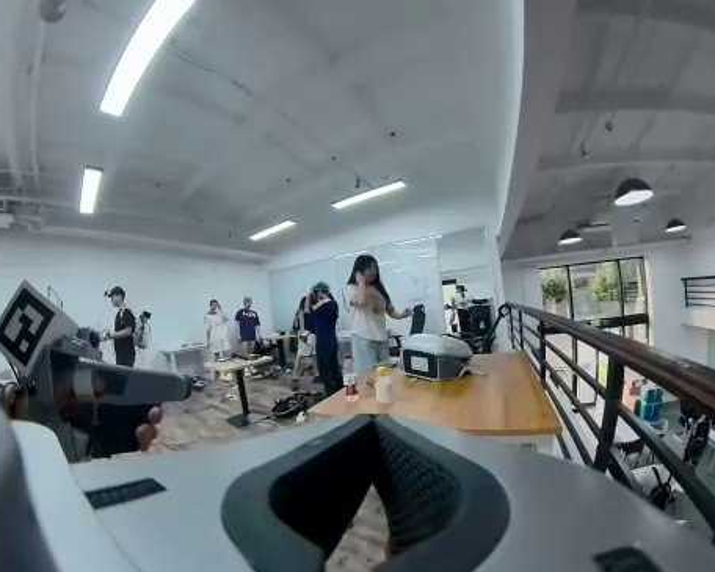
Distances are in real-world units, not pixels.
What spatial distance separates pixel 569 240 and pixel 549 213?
3.853ft

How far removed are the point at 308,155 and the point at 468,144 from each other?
8.492 feet

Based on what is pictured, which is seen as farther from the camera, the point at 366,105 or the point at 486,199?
the point at 486,199

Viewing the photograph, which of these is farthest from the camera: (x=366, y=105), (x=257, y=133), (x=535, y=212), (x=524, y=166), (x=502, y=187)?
(x=535, y=212)

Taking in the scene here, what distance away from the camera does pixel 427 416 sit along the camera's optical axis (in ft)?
2.605

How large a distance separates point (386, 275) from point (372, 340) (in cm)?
265.2

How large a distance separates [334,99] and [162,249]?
4287mm

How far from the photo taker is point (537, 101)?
841 millimetres

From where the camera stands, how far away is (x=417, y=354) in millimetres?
1233

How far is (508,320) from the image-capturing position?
143.94 inches

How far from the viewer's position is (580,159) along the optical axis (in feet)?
9.222

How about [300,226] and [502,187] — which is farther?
[300,226]

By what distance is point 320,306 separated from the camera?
9.063 ft

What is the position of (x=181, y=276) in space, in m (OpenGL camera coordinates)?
(-3.696, 0.227, -4.401)

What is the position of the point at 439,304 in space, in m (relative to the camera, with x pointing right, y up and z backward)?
(1.423, -0.321, -3.931)

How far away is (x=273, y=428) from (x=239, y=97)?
12.451 ft

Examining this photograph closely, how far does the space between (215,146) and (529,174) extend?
3.992m

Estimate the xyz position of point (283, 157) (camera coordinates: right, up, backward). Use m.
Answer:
(-1.232, 2.099, -3.576)

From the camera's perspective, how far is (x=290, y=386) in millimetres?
3688

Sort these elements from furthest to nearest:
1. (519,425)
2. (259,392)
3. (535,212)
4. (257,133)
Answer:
(535,212)
(259,392)
(257,133)
(519,425)

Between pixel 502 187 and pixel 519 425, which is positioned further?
pixel 502 187

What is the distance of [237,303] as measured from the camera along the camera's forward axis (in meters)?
5.371

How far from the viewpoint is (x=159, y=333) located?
384.4 cm
